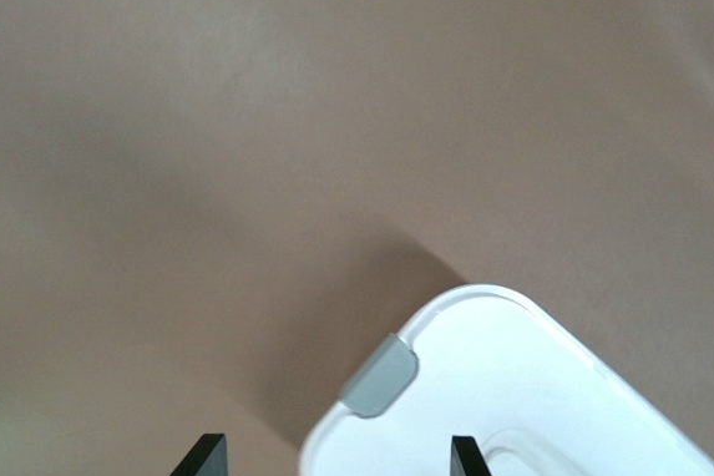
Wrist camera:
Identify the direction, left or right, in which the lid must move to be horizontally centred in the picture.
Left
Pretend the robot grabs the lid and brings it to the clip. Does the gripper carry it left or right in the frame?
Left
